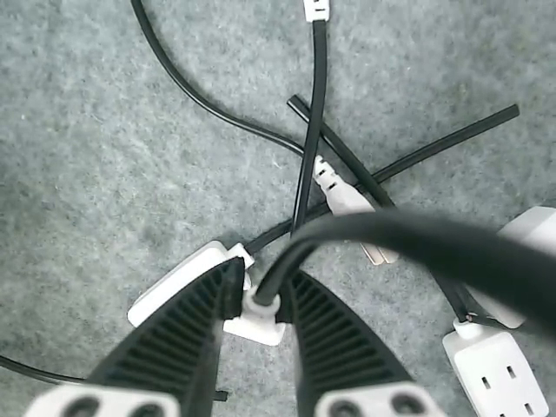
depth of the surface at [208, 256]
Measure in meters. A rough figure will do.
Roughly 0.17 m from the viewpoint.
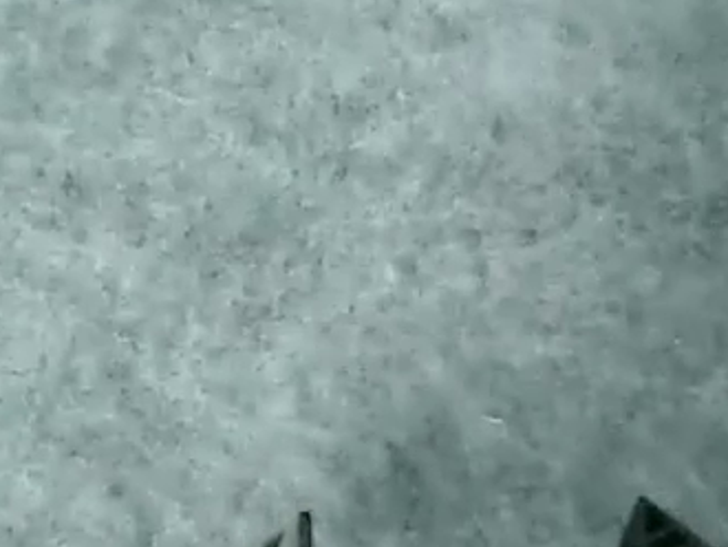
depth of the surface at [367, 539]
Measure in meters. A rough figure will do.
Roughly 0.15 m from the viewpoint.
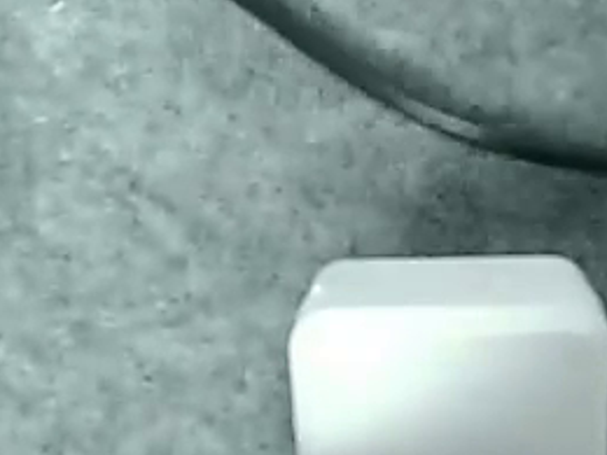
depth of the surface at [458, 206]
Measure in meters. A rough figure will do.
Roughly 0.14 m from the viewpoint.
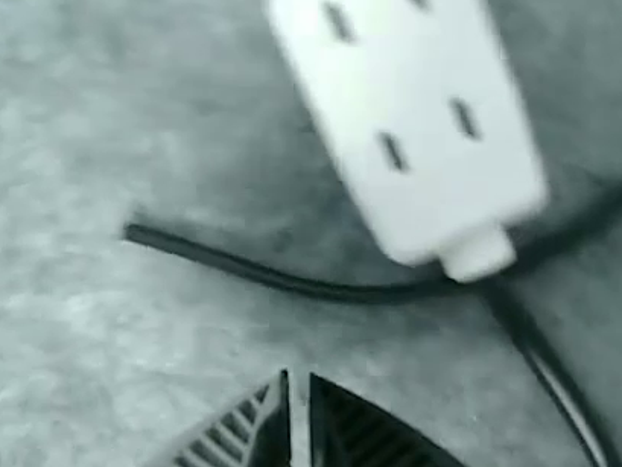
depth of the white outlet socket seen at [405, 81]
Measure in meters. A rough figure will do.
Roughly 0.11 m from the viewpoint.
